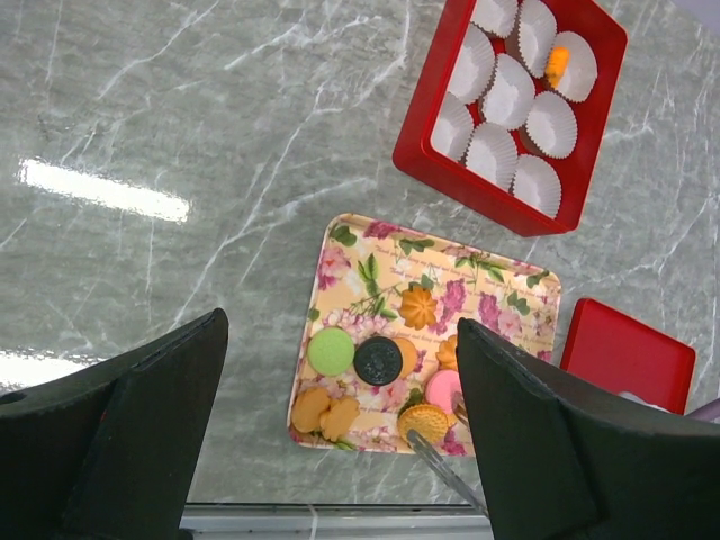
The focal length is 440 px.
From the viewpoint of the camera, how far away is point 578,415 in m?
0.07

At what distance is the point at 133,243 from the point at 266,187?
0.386 feet

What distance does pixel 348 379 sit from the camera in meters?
0.41

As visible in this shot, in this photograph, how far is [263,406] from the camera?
387 mm

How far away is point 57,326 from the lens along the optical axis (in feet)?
1.07

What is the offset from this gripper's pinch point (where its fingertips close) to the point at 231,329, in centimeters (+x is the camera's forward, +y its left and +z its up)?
(22.7, 10.3, -3.0)

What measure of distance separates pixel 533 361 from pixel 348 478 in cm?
36.6

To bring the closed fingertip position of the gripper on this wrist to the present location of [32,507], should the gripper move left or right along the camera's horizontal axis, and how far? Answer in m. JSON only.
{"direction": "left", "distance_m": 0.042}

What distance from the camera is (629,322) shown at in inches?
22.80

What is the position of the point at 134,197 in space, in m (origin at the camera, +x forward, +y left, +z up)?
(0.346, 0.177, 0.060)

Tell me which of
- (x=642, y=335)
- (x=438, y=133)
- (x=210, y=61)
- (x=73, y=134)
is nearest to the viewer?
(x=73, y=134)

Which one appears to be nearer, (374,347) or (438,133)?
(374,347)

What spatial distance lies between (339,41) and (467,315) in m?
0.30

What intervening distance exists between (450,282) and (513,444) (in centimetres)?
37.2

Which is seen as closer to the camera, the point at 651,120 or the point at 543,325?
the point at 543,325

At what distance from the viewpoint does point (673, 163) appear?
624 millimetres

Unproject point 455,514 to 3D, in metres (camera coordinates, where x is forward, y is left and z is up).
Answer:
(0.469, -0.104, -0.260)

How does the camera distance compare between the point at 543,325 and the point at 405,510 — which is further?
the point at 543,325

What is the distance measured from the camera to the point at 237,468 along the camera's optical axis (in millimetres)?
378

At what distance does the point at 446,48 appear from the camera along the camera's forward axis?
414 mm

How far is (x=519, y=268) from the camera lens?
19.34 inches

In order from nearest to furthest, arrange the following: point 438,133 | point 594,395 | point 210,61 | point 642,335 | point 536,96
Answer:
point 594,395 → point 210,61 → point 438,133 → point 536,96 → point 642,335

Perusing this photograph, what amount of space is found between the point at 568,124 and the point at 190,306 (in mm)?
448

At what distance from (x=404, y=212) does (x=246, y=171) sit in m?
0.16

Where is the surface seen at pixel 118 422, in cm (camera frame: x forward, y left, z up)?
(8.2, 4.5, -2.8)

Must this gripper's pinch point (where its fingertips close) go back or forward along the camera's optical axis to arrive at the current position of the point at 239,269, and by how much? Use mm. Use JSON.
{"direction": "forward", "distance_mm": 229}

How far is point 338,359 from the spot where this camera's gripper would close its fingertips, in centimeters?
26.1
